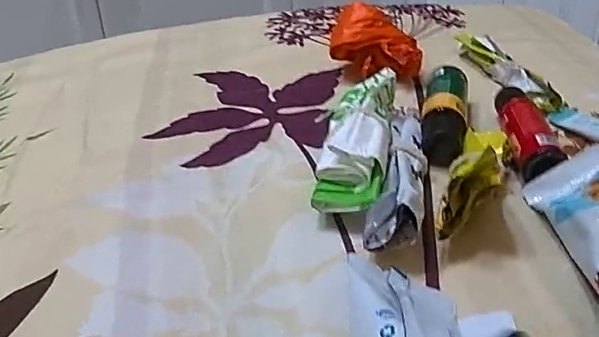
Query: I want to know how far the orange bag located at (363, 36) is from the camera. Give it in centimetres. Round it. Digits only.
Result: 29
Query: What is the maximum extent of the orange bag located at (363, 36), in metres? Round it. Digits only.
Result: 0.06
